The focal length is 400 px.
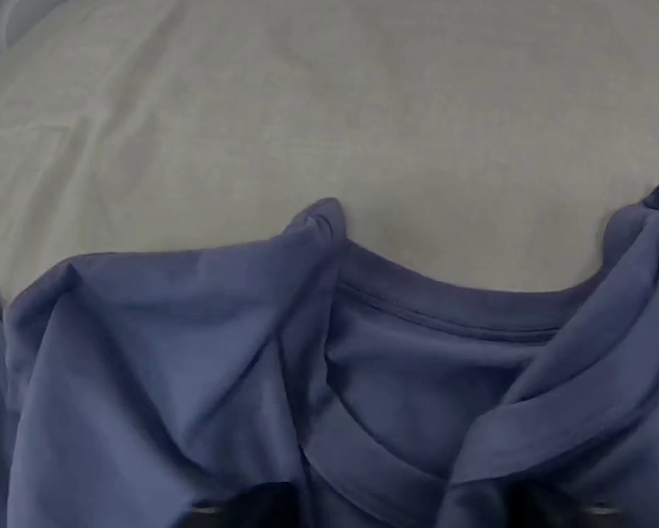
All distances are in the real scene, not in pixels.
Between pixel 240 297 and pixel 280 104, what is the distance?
10.6 cm

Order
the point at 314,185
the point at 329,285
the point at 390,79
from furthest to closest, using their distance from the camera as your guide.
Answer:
the point at 390,79 > the point at 314,185 > the point at 329,285

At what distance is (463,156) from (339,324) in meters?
0.083

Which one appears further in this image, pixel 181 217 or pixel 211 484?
pixel 181 217

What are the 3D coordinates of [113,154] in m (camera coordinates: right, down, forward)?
(-0.116, -0.060, 0.190)

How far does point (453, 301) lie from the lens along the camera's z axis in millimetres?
113

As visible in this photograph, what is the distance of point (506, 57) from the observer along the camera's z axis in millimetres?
184

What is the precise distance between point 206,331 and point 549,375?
0.344 ft

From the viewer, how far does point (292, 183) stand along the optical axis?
152 mm

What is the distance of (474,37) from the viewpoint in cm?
19.8

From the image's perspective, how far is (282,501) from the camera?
9.1 cm

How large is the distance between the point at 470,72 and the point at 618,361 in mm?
156

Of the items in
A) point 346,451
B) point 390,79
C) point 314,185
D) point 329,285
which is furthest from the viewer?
point 390,79

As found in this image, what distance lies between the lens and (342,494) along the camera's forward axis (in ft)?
0.324

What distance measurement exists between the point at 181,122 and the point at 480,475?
0.658 feet

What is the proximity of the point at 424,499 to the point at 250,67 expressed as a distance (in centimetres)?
22.2

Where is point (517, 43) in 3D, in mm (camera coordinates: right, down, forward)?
(102, -134, 192)

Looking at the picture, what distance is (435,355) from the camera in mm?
109

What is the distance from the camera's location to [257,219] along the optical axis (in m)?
0.146

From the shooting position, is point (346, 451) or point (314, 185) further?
point (314, 185)

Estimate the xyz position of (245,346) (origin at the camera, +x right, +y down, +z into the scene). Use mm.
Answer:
(-26, 24, 118)

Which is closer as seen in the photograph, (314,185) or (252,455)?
(252,455)

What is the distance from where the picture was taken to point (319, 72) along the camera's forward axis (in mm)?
192
